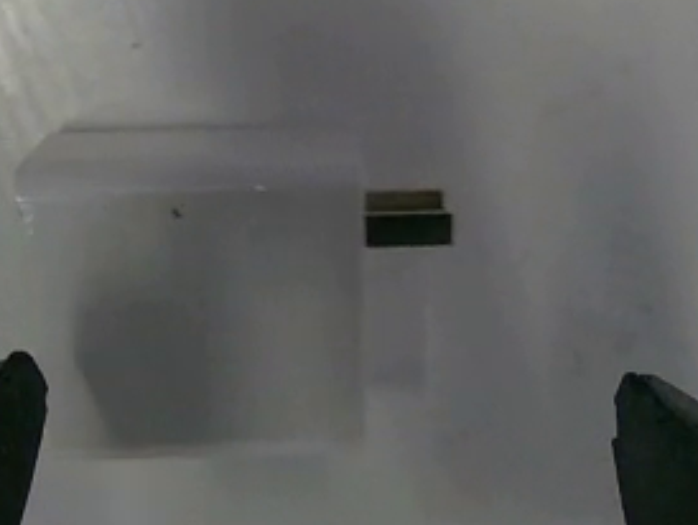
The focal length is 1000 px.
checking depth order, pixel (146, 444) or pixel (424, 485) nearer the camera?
Of pixel (146, 444) and pixel (424, 485), the camera is closer to pixel (146, 444).
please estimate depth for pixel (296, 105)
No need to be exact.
By my estimate, pixel (296, 105) is 180 mm from the camera.
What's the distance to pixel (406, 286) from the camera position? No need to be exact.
Pixel (406, 286) has a depth from the camera of 194 mm.
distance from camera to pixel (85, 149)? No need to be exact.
By my estimate, pixel (85, 149) is 175 mm from the camera.
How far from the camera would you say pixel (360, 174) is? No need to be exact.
The depth at pixel (360, 174) is 171 mm.
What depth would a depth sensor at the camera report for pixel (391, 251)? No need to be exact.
Measured from the camera, pixel (391, 251) is 191 mm away.
